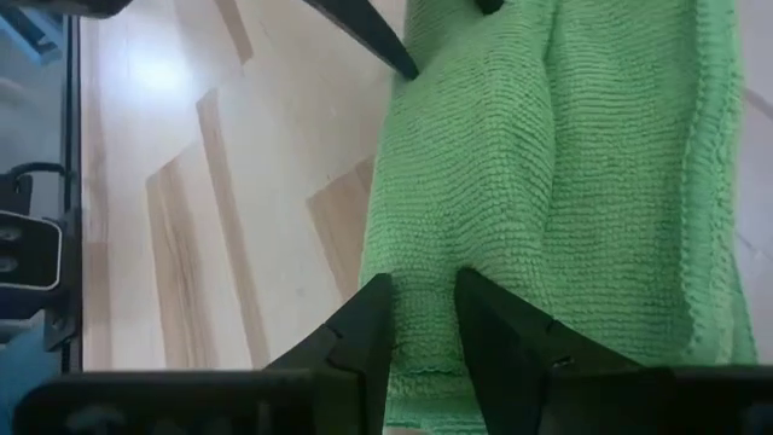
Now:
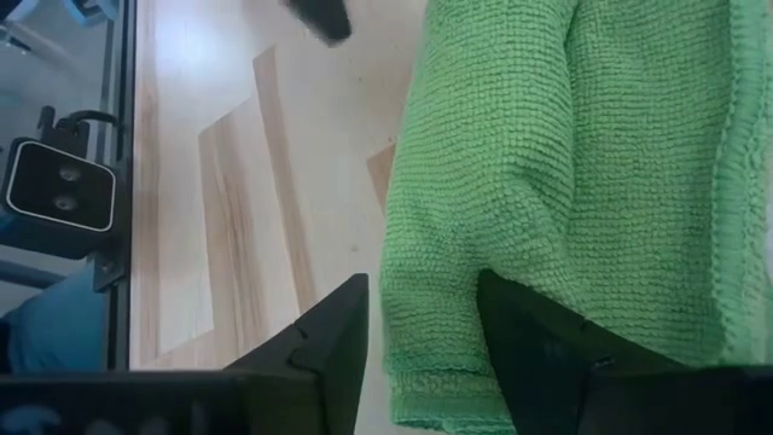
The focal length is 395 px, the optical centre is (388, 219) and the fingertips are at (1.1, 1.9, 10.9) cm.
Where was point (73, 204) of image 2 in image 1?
[14, 265]
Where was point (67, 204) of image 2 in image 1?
[7, 266]
